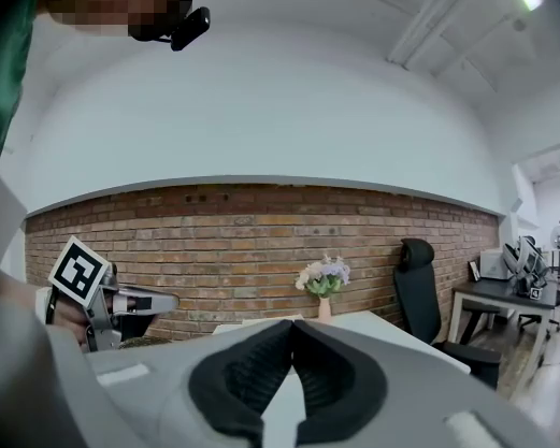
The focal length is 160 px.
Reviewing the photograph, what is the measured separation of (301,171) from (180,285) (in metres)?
0.789

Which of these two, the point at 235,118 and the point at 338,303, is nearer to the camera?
the point at 235,118

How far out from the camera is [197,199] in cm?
77.8

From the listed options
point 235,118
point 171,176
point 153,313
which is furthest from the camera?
point 235,118

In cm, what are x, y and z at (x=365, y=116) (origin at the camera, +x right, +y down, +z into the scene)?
(47.7, -63.0, 77.5)

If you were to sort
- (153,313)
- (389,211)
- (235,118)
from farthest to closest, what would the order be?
(389,211) > (235,118) > (153,313)

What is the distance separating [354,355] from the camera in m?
0.054

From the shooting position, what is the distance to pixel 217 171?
2.141 ft

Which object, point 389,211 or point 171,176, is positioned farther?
point 389,211

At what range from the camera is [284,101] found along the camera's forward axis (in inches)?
28.79

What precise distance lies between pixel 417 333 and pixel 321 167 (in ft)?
3.078

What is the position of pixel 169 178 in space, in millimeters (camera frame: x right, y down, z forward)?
(-484, -203, 637)

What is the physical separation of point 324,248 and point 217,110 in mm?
858

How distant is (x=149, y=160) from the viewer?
2.060 feet

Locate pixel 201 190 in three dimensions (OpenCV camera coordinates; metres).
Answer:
(-0.397, -0.172, 0.786)

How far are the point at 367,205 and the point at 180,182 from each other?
0.963 m

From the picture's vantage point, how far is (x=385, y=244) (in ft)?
2.678

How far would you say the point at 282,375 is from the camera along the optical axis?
8.2 cm

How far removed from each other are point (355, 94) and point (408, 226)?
894mm

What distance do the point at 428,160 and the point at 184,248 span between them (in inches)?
59.73

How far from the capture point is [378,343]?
0.061 metres

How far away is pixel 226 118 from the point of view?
68.4 cm

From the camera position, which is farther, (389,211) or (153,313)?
(389,211)
